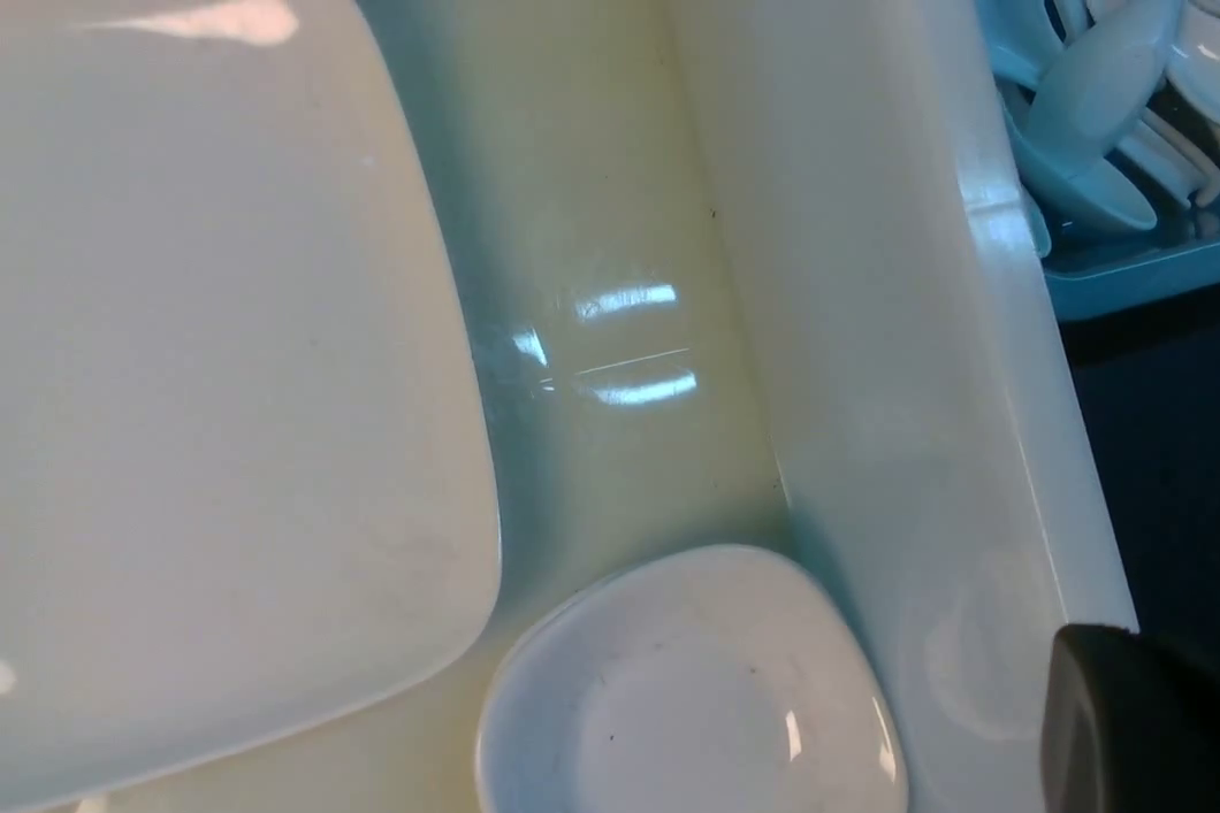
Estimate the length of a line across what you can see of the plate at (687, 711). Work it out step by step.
Real size ~ 12.3 cm
Edges: (493, 687), (877, 687)
Size in pixels = 877 - 493 = 384 px
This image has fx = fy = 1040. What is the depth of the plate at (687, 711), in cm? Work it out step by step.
Distance = focal length * real size / size in pixels = 1040 * 12.3 / 384 = 33.3 cm
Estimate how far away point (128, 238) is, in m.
0.316
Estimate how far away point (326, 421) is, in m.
0.329
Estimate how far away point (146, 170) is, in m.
0.317
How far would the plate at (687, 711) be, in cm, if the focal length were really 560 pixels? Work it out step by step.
Distance = focal length * real size / size in pixels = 560 * 12.3 / 384 = 17.9 cm
